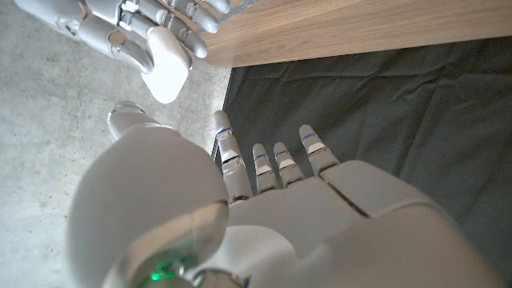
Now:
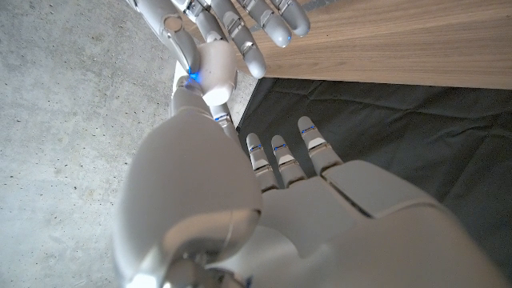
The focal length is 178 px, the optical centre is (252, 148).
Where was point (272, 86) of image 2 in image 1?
[245, 75]
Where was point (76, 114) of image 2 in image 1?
[49, 142]
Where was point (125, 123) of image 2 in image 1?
[103, 141]
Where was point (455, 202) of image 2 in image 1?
[417, 150]
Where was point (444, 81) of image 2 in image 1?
[395, 44]
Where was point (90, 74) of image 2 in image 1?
[54, 98]
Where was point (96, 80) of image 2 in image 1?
[62, 103]
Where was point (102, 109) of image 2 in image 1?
[75, 132]
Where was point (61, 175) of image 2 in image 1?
[47, 208]
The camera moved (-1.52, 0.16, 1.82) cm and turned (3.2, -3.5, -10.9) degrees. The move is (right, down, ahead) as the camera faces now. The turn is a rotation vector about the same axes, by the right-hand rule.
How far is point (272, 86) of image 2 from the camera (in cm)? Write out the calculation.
Same point in image 1: (245, 75)
Lens distortion: small, but non-square pixels can throw off triangulation
Depth: about 75.7 cm
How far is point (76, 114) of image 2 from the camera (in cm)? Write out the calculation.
Same point in image 1: (49, 142)
Lens distortion: small
With the camera's turn undone = (49, 142) rotated by (-3.2, 3.5, 10.9) degrees = (77, 117)
Parallax in y = 117 - 114 = 3 px, too small to triangulate
Depth: about 58.9 cm
